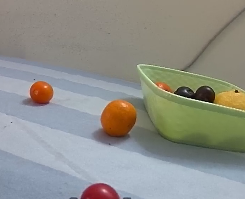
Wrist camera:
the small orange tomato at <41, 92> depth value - 30.7 cm
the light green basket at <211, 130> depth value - 26.5 cm
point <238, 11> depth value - 46.9 cm
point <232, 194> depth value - 20.2 cm
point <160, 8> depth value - 50.2 cm
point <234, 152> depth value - 28.6 cm
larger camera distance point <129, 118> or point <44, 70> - Point <44, 70>
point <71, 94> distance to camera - 36.3 cm
